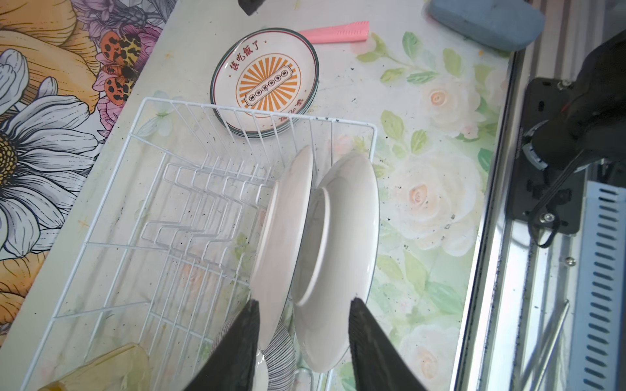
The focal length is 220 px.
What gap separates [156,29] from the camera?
0.54m

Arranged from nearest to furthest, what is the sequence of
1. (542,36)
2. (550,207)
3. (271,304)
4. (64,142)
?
(271,304) < (550,207) < (542,36) < (64,142)

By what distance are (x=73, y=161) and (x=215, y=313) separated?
432mm

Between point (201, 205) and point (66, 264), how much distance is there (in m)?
0.29

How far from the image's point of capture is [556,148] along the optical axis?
25.3cm

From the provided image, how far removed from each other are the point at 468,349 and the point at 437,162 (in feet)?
0.74

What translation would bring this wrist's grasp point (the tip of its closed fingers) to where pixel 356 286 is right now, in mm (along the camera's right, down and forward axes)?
(34, 8, 48)

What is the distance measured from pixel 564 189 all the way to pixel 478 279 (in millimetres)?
146

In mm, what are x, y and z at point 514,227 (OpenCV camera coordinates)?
(271, 47, 284)

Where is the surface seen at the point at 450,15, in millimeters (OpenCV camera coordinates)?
(232, -257, 350)

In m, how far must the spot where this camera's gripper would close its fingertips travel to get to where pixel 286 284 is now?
0.06

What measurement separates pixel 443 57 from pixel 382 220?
0.27 meters

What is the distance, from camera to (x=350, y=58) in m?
0.40

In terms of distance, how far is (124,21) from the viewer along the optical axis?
1.559 ft

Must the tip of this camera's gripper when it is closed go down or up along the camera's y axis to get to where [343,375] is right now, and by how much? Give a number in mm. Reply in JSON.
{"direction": "down", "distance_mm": 174}

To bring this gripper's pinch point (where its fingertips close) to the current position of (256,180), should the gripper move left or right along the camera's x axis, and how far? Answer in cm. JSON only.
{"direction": "left", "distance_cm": 8.3}

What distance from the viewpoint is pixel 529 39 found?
310mm

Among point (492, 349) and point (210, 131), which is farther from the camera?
point (210, 131)

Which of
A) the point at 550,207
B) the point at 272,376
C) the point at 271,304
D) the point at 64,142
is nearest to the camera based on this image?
the point at 271,304

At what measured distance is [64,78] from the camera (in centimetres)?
41.1

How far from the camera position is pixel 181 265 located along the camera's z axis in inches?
14.46

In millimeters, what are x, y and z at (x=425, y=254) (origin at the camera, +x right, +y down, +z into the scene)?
(162, 84, 297)

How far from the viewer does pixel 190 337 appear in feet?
1.09

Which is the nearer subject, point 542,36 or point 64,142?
point 542,36

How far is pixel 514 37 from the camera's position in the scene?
12.33 inches

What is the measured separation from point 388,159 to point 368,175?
7.30 inches

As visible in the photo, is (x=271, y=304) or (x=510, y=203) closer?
(x=271, y=304)
